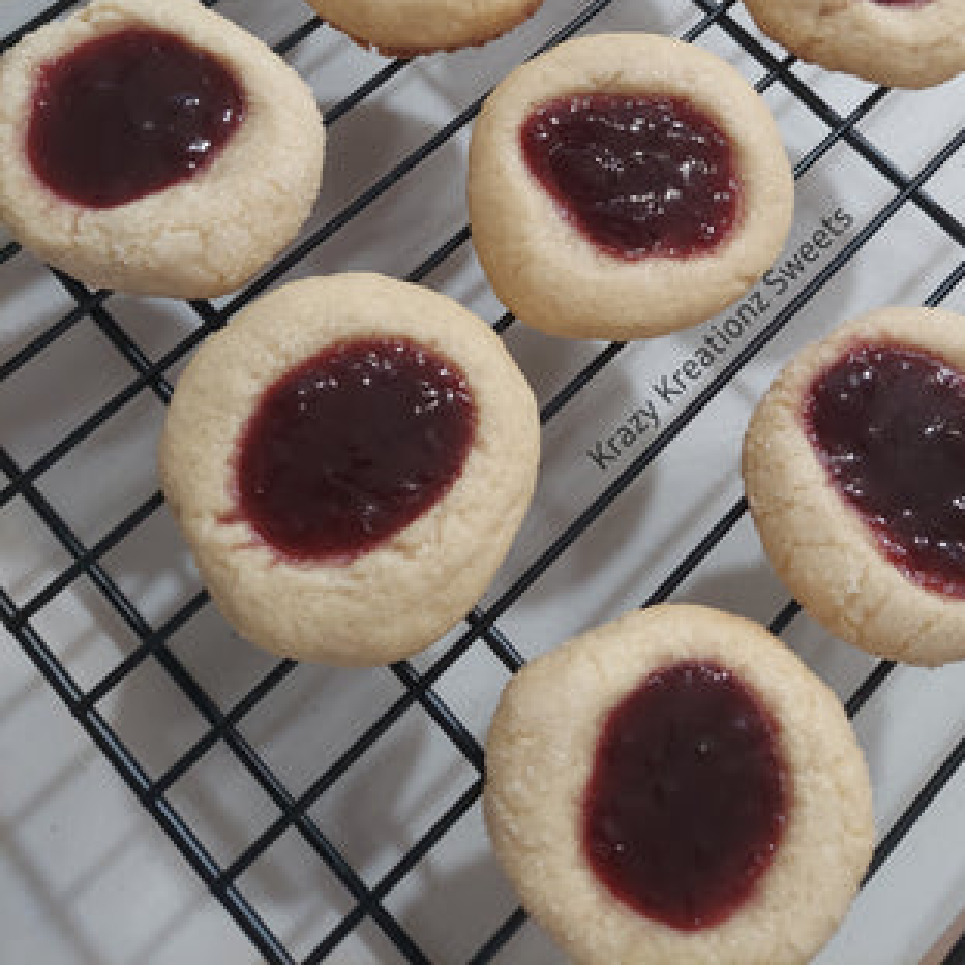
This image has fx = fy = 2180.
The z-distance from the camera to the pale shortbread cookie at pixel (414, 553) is 25.3 centimeters.
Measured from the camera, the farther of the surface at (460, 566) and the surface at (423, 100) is the surface at (423, 100).
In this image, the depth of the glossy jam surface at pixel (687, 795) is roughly 24.6 centimeters.
